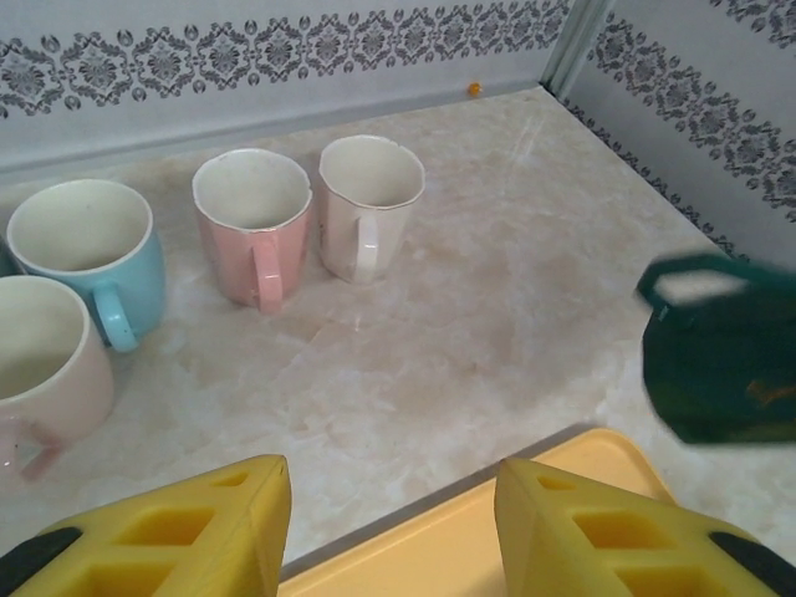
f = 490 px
Query: From the camera's view, would pushing the white ceramic mug at [374, 179] on its left side make it slide toward the pink mug at [253, 193]?
Result: no
Query: If a laser pointer's dot moved from the light blue mug at [83, 235] to the pink mug at [253, 193] on a screen displaying this picture, would it travel right or left?
Result: right
Query: Which side of the white ceramic mug at [374, 179] would I tap, right or left as seen in the image, to move it farther from the light blue mug at [83, 235]?
Result: left
